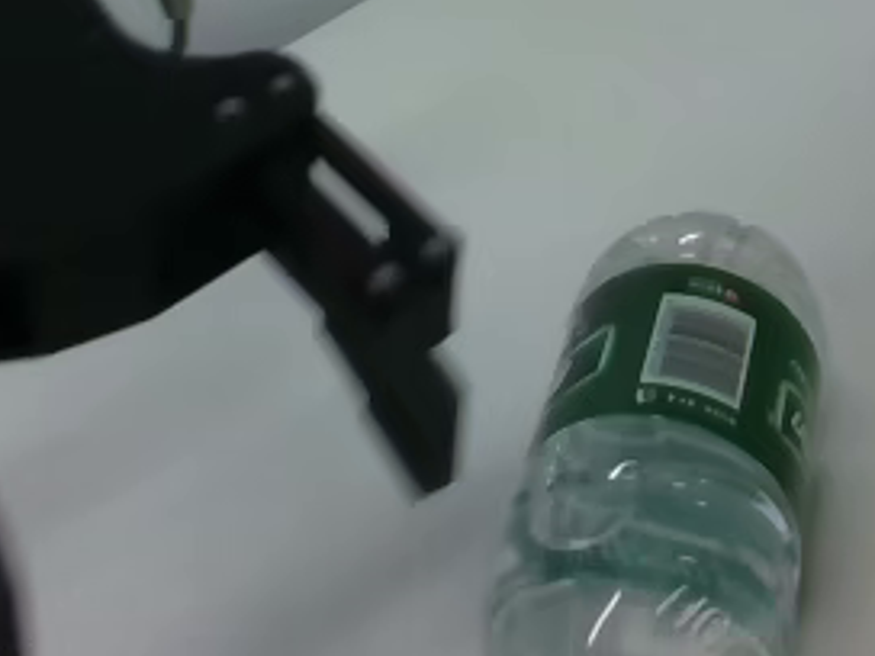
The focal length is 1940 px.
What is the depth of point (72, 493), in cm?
59.2
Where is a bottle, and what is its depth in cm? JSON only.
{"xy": [654, 506], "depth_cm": 38.0}
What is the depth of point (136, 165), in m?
0.301
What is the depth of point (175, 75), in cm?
31.4
